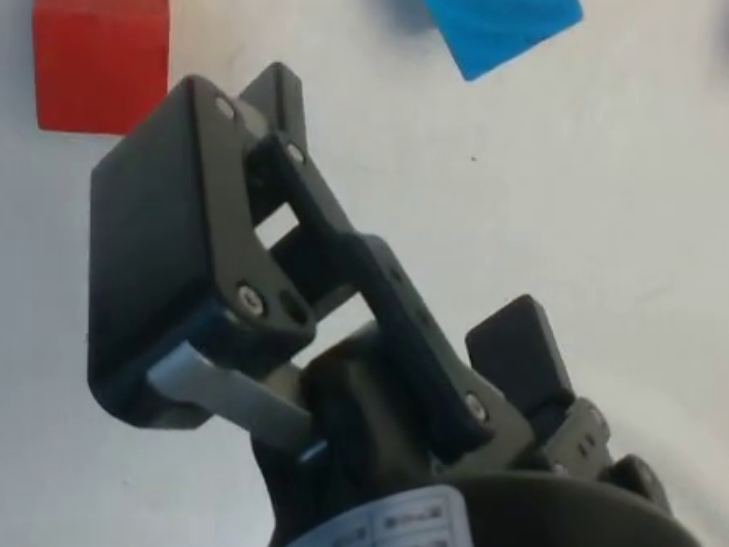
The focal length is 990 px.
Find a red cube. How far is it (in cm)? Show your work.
Pixel: (100, 9)
Edges: (34, 42), (168, 46)
Apparent size = sqrt((168 - 34)^2 + (46 - 42)^2) = 134 px
Actual size ≈ 4.8 cm
Distance = focal length * actual size / apparent size = 990 * 4.8 / 134 = 35.5 cm
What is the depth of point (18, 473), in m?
0.602
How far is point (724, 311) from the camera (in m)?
0.555
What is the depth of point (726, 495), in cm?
66.8
